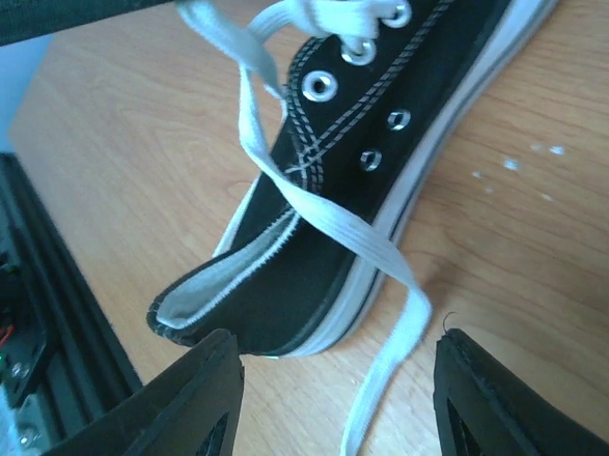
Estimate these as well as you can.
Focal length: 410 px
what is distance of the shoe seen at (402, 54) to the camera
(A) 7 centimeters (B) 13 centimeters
B
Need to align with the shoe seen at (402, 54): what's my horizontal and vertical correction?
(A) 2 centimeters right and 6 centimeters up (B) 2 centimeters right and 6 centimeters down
A
